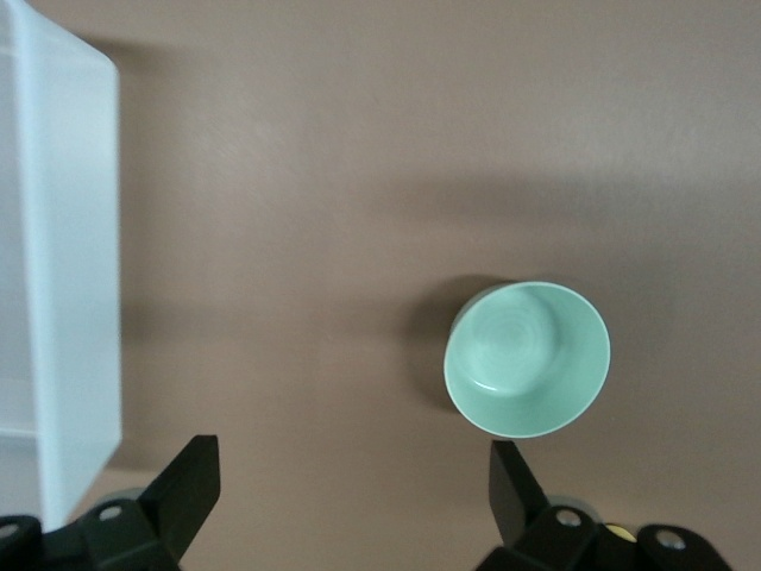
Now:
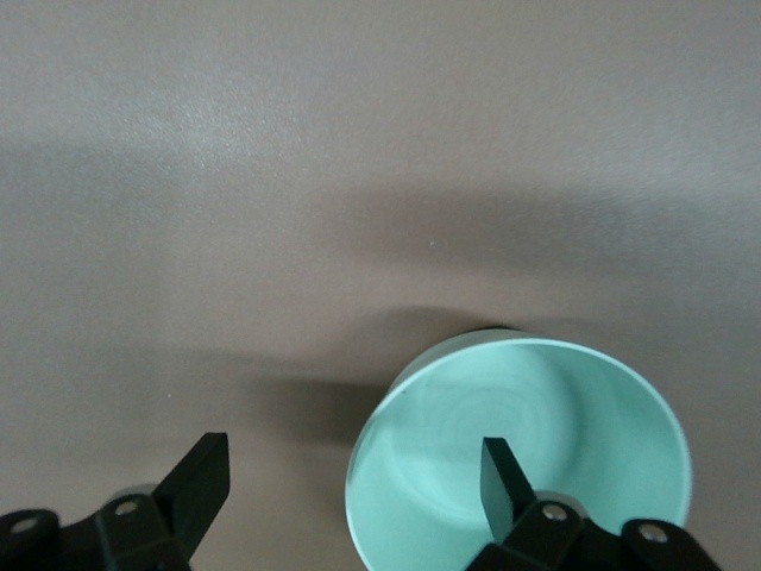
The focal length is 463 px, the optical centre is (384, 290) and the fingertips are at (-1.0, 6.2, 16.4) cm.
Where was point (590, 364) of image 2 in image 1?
[561, 296]
